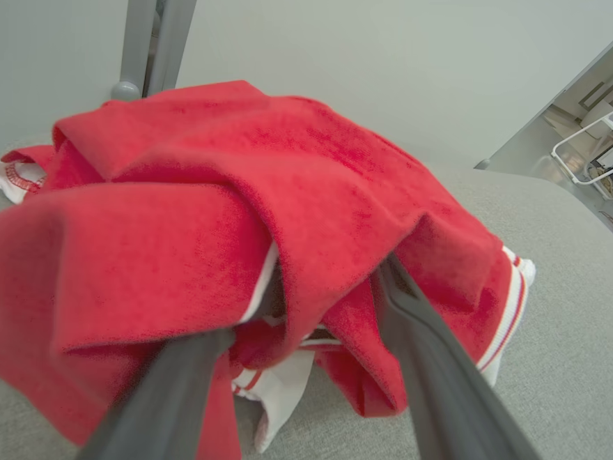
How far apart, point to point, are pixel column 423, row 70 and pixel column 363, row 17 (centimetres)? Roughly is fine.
19 centimetres
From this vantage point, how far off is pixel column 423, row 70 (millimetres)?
660 millimetres
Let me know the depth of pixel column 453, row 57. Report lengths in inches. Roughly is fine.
26 inches
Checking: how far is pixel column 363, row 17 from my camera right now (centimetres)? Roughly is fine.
53 centimetres
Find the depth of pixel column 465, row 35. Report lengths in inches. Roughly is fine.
25 inches
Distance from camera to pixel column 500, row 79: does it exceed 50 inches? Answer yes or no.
no
